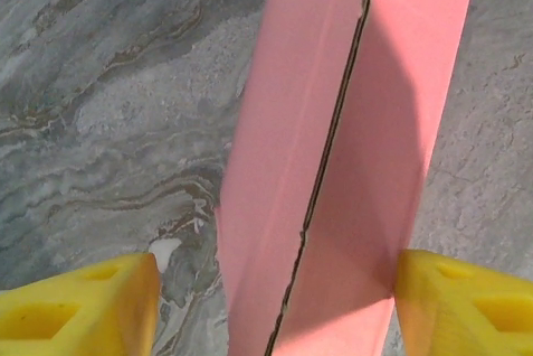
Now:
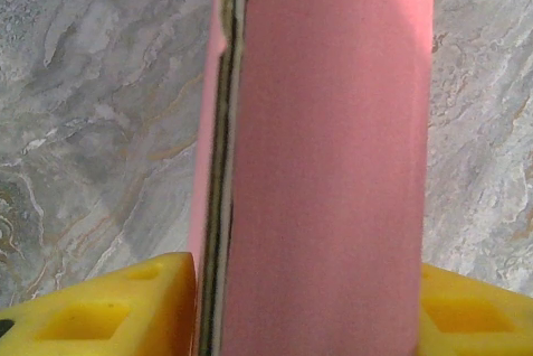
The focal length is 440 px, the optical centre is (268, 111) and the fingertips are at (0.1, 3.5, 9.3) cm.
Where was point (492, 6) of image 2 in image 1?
out of view
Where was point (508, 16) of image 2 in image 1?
out of view
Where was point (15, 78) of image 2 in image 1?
[218, 105]
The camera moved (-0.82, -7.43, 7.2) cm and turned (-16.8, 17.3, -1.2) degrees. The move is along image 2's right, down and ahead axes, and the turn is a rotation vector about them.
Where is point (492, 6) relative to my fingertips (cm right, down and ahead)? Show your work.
Match in image 1: out of view, so can't triangulate
Depth ≈ 19.8 cm
Right of the camera = (x - centre x) · depth / focal length = (492 - 268) · 19.8 / 440 = 10.1 cm
Down from the camera = (y - centre y) · depth / focal length = (6 - 111) · 19.8 / 440 = -4.7 cm
From the fingertips = (right, down, depth) - fingertips = (10.1, -4.7, 19.8) - (0.1, 3.5, 9.3) = (10.0, -8.2, 10.5) cm
Would closing now pinch that exact spot? no
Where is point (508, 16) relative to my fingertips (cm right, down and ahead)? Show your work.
Match in image 1: out of view, so can't triangulate
Depth ≈ 19.8 cm
Right of the camera ≈ 11.0 cm
Down from the camera ≈ -4.3 cm
From the fingertips = (right, down, depth) - fingertips = (11.0, -4.3, 19.8) - (0.1, 3.5, 9.3) = (10.9, -7.8, 10.5) cm
Would closing now pinch that exact spot? no
